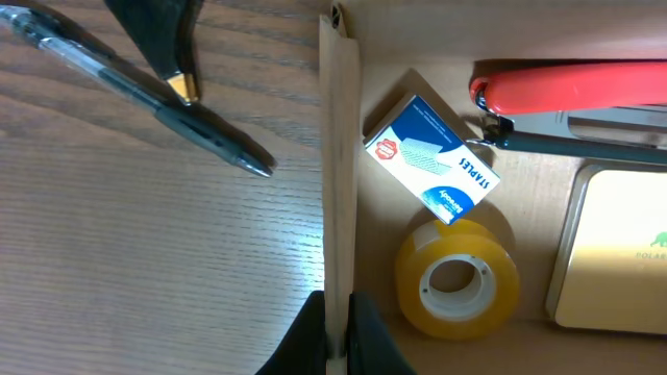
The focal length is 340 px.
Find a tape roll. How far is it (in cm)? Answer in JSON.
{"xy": [456, 316], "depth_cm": 15.8}
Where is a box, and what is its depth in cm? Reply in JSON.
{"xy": [413, 144], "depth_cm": 13.3}
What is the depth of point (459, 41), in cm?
12.4
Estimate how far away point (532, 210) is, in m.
0.15
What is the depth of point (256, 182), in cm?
16.6
